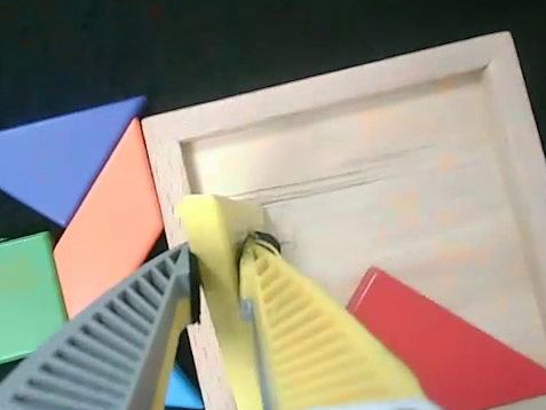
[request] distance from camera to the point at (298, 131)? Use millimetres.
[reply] 159 millimetres
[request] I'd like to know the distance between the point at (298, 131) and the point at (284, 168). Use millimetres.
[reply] 12 millimetres
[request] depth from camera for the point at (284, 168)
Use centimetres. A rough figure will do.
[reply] 16 centimetres
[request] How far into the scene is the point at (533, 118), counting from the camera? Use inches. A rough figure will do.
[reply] 7 inches
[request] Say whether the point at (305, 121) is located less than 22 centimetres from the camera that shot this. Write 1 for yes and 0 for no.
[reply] 1
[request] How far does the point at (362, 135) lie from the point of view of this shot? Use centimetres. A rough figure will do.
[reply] 16 centimetres
